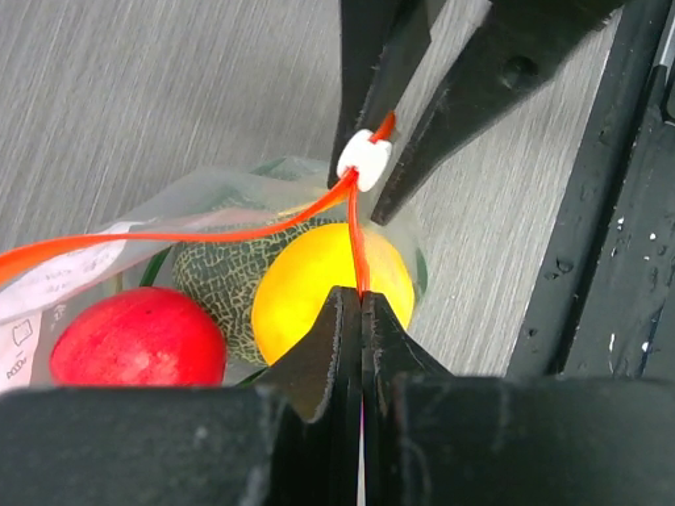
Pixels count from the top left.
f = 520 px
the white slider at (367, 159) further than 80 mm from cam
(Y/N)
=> Y.
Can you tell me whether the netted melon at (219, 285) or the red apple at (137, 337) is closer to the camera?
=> The red apple.
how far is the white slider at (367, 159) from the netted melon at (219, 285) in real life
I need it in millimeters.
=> 149 mm.
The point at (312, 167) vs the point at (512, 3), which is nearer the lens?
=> The point at (512, 3).
